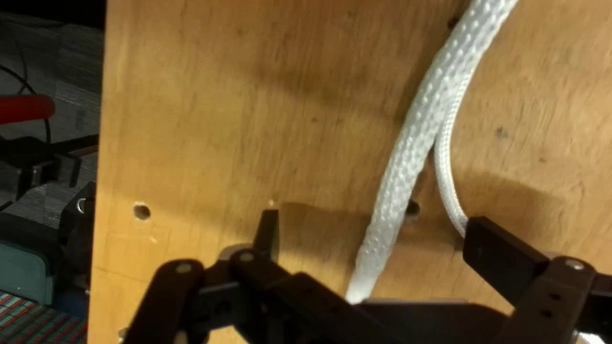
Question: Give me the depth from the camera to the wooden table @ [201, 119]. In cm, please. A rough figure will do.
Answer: Somewhere near 16 centimeters.

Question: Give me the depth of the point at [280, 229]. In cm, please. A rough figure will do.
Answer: Somewhere near 17 centimeters.

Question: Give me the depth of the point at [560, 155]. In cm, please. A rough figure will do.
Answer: Somewhere near 15 centimeters.

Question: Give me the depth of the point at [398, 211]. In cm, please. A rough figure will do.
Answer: Somewhere near 15 centimeters.

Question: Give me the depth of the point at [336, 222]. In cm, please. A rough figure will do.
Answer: Somewhere near 17 centimeters.

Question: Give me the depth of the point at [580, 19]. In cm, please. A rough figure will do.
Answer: Somewhere near 13 centimeters.

